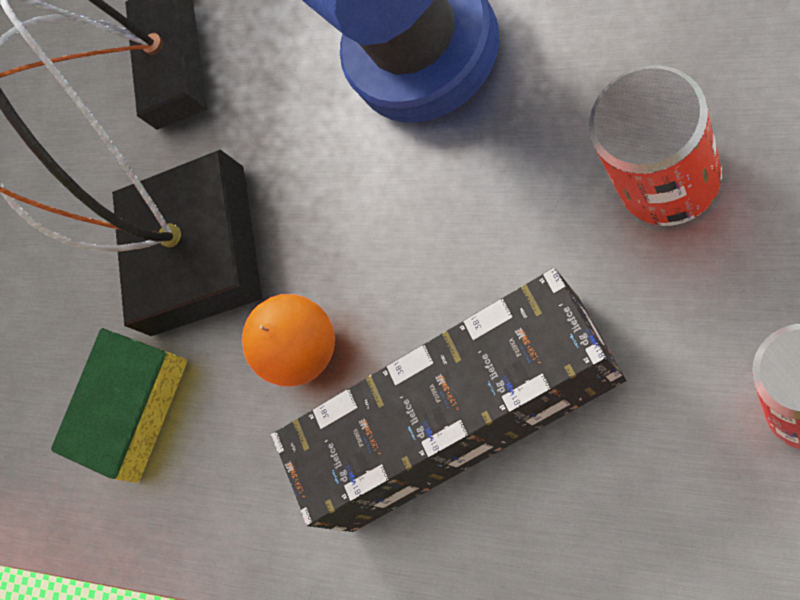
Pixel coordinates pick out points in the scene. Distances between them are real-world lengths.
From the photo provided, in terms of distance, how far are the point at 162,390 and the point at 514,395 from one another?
32.4 centimetres

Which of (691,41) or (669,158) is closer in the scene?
(669,158)

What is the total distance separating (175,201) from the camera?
2.765 feet

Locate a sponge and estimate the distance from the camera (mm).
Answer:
(118,406), 815 mm

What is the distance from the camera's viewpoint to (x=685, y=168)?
0.630 m

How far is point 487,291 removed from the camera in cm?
75.8

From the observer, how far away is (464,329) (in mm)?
674

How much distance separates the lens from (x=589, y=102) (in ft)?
2.516

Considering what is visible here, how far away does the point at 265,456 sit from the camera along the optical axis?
31.22 inches

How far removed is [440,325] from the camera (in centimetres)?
76.5

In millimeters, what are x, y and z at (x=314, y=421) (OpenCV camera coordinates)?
(-60, 85, 698)

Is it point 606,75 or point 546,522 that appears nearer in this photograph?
point 546,522

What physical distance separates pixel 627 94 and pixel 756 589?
32.7 centimetres

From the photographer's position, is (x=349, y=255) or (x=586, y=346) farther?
(x=349, y=255)

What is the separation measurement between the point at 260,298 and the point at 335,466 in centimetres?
20.0

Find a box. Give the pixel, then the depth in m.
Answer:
[447, 405], 0.664 m

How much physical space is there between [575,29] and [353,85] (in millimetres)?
183

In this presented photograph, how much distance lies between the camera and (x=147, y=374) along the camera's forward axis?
0.812 metres

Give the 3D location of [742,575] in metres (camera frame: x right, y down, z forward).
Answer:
(0.220, 0.177, 0.639)
